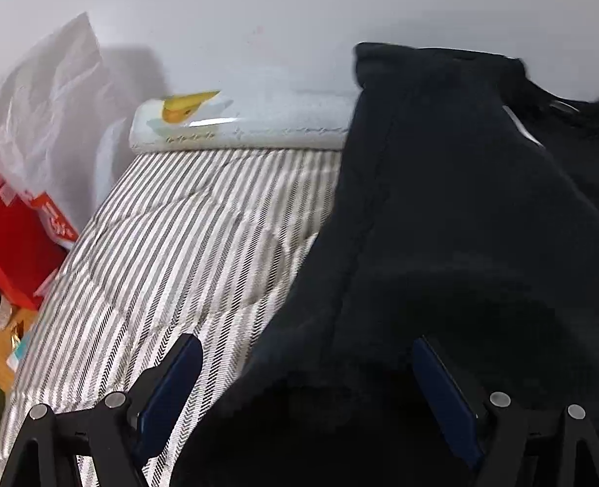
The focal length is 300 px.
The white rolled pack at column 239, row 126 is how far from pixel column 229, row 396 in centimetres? ~20.7 cm.
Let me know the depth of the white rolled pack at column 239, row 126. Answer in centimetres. ~23.7 cm.
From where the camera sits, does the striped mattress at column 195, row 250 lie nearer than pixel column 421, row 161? No.
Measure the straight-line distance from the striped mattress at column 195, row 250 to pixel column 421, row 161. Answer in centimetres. ~14.7 cm.
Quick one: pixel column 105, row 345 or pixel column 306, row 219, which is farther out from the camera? Pixel column 306, row 219.
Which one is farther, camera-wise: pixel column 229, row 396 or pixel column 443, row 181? Pixel column 443, row 181.
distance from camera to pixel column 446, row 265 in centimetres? ~12.4 cm.
